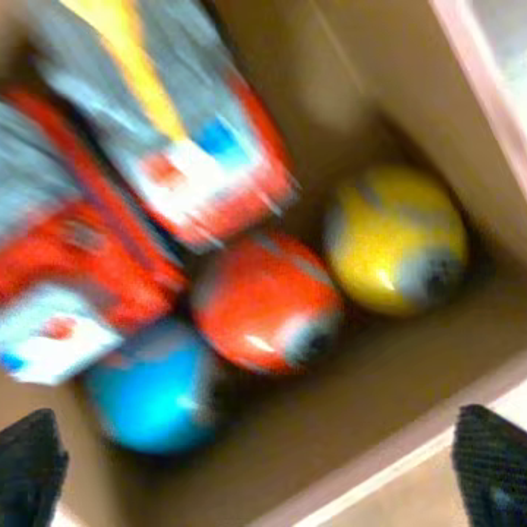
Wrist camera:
5.2 cm forward along the gripper axis — would that still leave it short of the orange ball @ (267, 302)? (yes/no)

Yes

Would a 3 cm advance of the TCP along its approach vector fall short of the blue ball @ (150, 382)? (yes/no)

Yes

L/R offset to the orange ball @ (267, 302) from the tips?

Right 0.2 cm

Looking down from my wrist, is the blue ball @ (150, 382) off to my left? (yes/no)

Yes

